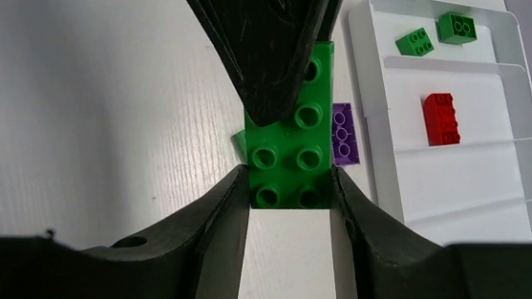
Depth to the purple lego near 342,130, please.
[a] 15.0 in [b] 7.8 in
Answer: [a] 15.0 in
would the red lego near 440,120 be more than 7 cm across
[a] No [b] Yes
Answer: [a] No
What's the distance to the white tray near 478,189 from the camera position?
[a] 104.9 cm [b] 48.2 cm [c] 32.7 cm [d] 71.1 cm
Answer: [b] 48.2 cm
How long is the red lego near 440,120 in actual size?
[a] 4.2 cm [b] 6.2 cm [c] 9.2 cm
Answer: [b] 6.2 cm
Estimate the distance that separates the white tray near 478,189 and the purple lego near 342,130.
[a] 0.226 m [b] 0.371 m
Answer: [a] 0.226 m
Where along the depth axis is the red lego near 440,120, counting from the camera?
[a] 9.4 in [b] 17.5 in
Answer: [b] 17.5 in
